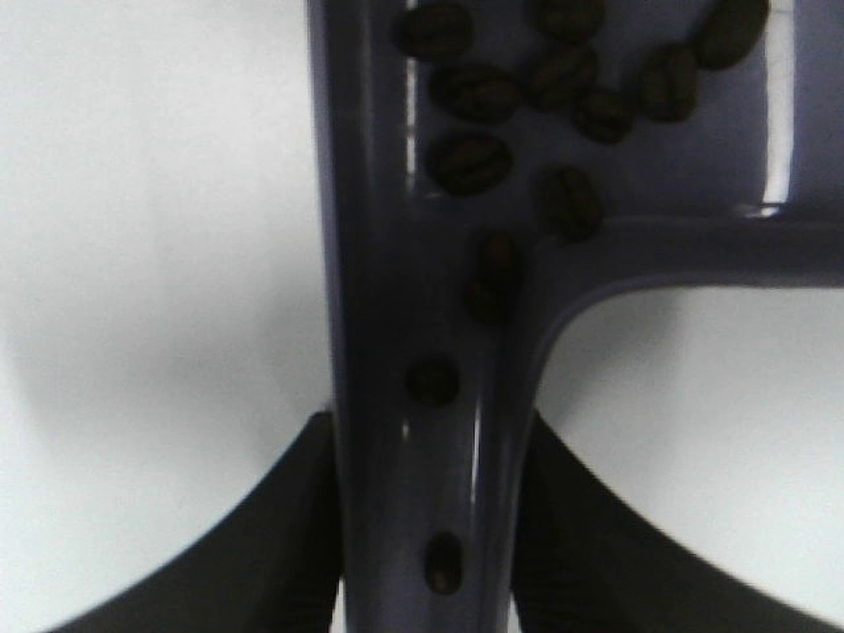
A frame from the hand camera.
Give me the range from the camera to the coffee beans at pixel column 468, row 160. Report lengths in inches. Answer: 4.4 in.
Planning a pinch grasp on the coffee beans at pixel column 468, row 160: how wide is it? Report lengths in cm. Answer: 1.0 cm.
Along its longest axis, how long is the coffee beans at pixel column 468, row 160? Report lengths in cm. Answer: 1.5 cm.
